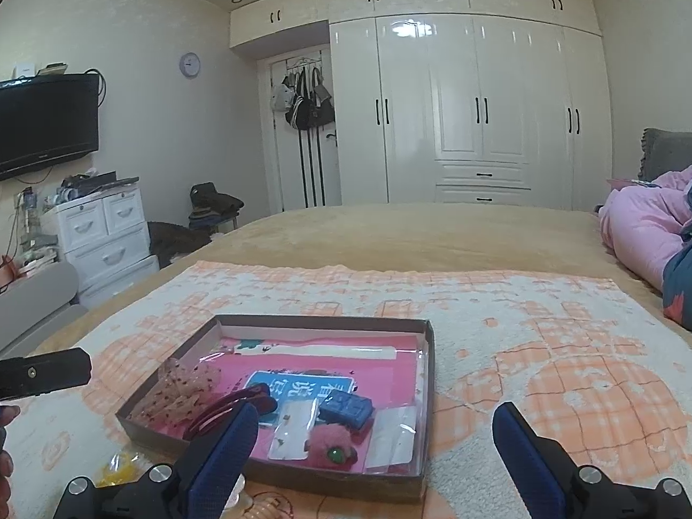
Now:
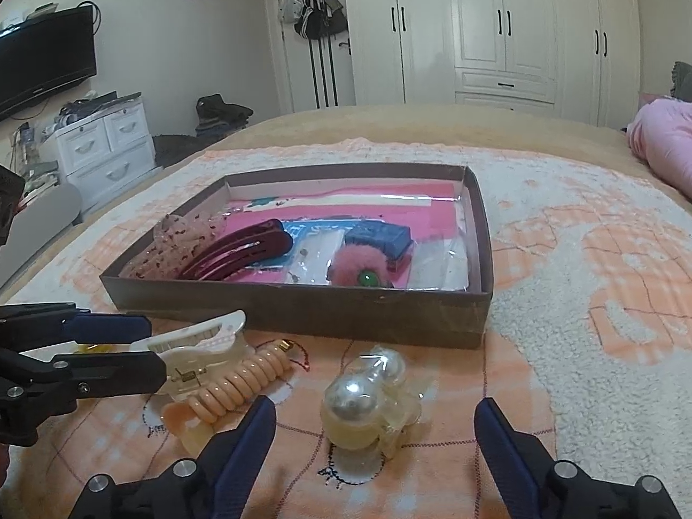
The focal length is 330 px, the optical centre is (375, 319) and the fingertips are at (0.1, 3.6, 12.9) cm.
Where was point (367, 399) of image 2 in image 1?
out of view
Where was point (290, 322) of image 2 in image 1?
[278, 482]
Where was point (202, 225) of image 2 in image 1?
[201, 377]
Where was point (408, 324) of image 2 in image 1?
[365, 491]
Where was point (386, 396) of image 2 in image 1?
out of view
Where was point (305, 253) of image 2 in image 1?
[288, 419]
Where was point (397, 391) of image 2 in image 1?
out of view
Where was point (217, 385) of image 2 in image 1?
out of view
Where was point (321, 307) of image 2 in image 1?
[300, 477]
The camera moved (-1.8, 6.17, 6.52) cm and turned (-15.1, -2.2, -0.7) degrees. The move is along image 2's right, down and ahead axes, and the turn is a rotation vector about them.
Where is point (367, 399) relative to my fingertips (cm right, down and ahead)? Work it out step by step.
In image 1: out of view, so can't triangulate
Estimated depth ≈ 12.3 cm
Right of the camera = (x - centre x) × depth / focal length = (367 - 375) × 12.3 / 330 = -0.3 cm
Down from the camera = (y - centre y) × depth / focal length = (399 - 319) × 12.3 / 330 = 3.0 cm
From the fingertips = (right, down, depth) - fingertips = (-0.3, 3.0, 12.3) - (0.1, 3.6, 12.9) = (-0.4, -0.6, -0.6) cm
Would closing now pinch that exact spot? yes
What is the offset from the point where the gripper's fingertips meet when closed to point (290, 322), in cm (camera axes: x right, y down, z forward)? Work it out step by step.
In image 1: (278, 482)
Lens distortion: too large to triangulate
Estimated depth ≈ 19.0 cm
Right of the camera = (x - centre x) × depth / focal length = (290 - 375) × 19.0 / 330 = -4.9 cm
Down from the camera = (y - centre y) × depth / focal length = (322 - 319) × 19.0 / 330 = 0.2 cm
From the fingertips = (right, down, depth) - fingertips = (-4.9, 0.2, 19.0) - (0.1, 3.6, 12.9) = (-5.0, -3.4, 6.1) cm
Would closing now pinch that exact spot? no
